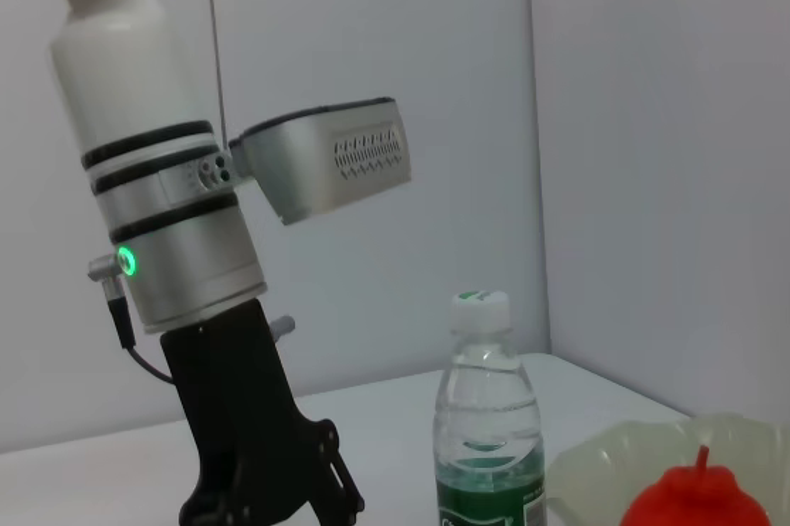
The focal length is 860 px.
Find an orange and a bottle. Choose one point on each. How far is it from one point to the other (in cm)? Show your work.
Orange: pixel (699, 505), depth ≈ 45.8 cm
Bottle: pixel (487, 433), depth ≈ 44.7 cm
Offset across the image ≈ 12.0 cm
Depth offset = 45.8 - 44.7 = 1.1 cm
Distance = √(offset across the image² + depth offset²) = √(12.0² + 1.1²) = 12.1 cm
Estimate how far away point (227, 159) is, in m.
0.426
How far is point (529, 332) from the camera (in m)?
0.993
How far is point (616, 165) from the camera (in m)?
0.835
